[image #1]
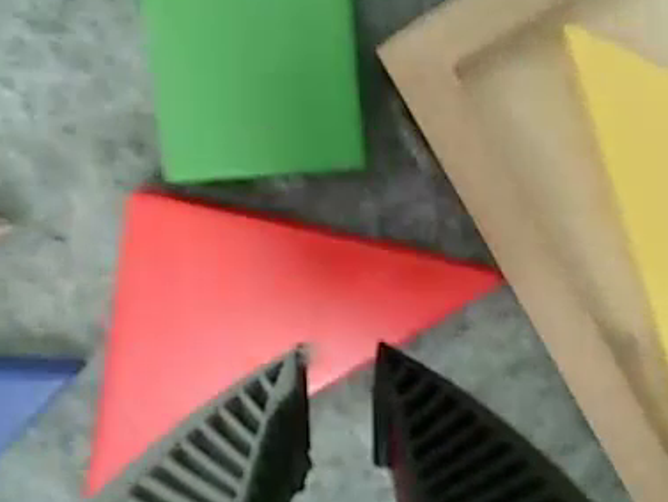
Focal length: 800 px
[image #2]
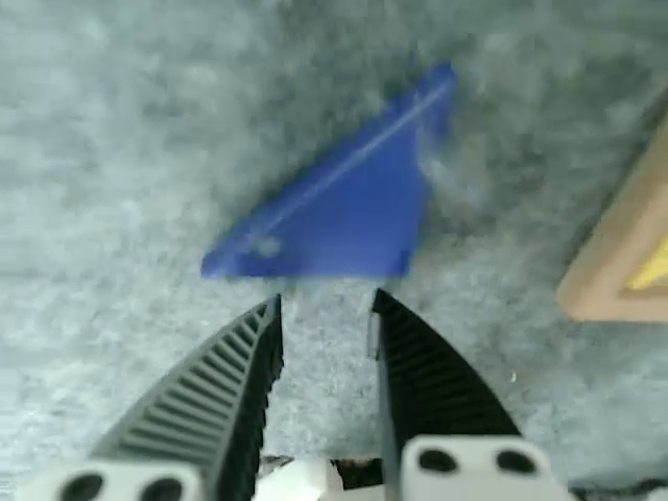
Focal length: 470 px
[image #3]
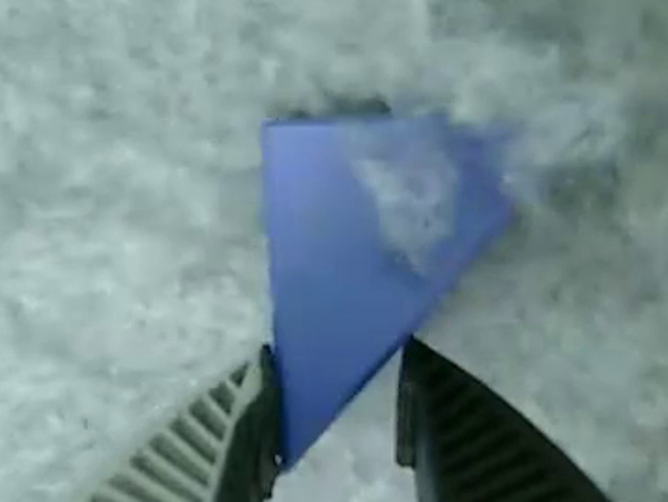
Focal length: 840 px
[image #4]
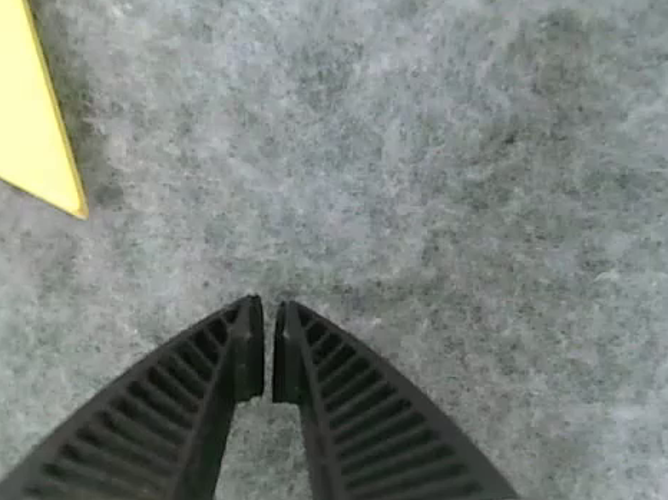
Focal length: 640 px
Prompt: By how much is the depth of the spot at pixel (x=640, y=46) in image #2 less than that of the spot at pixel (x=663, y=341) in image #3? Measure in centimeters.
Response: 3.4cm

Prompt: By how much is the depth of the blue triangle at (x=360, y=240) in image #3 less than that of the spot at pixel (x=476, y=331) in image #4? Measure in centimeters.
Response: 3.0cm

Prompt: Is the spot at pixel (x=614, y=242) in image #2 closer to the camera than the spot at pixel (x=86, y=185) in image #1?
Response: yep

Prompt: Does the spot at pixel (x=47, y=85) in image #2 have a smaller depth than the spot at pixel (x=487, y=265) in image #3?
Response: yep

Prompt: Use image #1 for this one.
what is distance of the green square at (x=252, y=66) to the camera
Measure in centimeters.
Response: 14.1cm

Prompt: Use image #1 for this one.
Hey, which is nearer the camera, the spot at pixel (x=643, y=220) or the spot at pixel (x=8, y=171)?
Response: the spot at pixel (x=643, y=220)

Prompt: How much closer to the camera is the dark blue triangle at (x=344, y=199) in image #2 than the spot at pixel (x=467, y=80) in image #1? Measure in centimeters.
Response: 3.4cm

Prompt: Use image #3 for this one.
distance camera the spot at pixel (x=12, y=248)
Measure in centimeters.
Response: 12.7cm

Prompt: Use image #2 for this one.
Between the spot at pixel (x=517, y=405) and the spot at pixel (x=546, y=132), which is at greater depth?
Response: the spot at pixel (x=517, y=405)

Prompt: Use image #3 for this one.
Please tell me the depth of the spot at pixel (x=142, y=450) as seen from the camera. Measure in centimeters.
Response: 10.3cm

